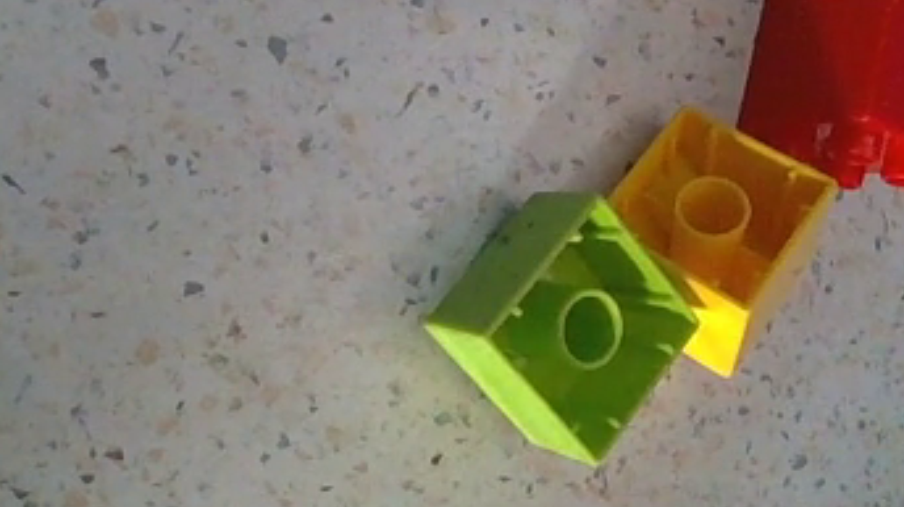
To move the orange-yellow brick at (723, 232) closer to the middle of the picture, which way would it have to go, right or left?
left
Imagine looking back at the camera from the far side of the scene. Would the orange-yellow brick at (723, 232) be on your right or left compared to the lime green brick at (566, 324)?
left
